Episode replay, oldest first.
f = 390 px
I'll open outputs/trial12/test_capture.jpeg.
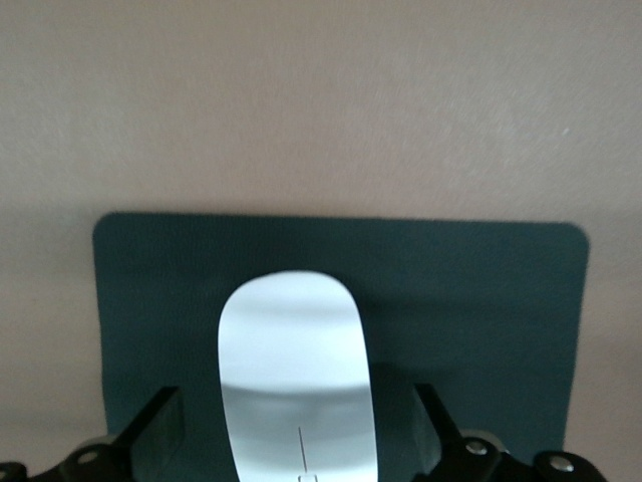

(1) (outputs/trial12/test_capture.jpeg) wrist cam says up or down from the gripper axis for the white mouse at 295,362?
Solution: up
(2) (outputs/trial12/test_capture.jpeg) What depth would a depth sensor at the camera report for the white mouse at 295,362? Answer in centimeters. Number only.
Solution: 15.6
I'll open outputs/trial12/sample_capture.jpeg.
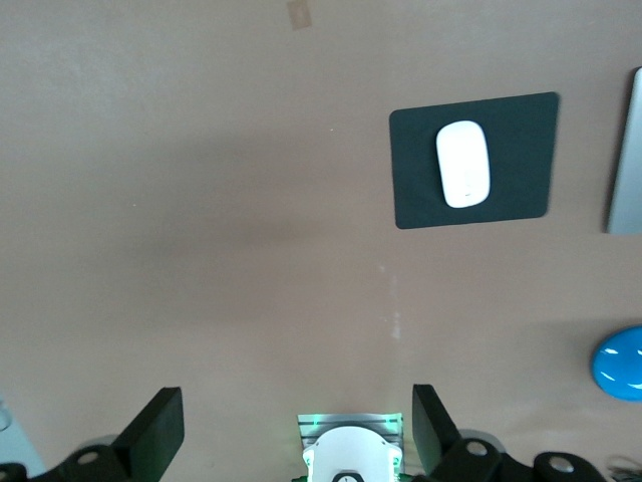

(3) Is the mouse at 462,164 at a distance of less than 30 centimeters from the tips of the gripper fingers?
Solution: No
